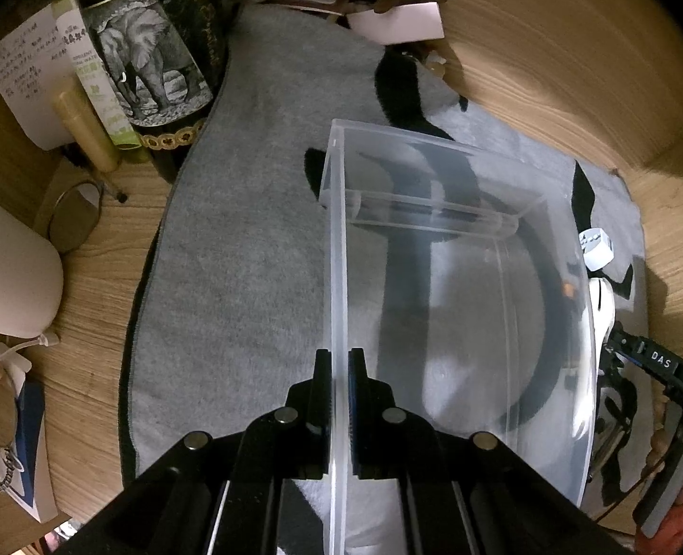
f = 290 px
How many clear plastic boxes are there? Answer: One
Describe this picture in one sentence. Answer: A black gripper is closing around one wall of an empty clear plastic box that sits on a grey and black cloth on a wooden surface, with various items around the edges.
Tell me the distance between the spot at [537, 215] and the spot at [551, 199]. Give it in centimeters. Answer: 1.9
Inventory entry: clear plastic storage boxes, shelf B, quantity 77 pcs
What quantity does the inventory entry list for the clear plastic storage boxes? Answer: The entry lists 77 pcs.
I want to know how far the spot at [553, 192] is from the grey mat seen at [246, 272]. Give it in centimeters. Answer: 21.0
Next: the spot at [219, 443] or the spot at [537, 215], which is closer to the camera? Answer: spot at [219, 443]
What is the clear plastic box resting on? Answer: A grey and black cloth
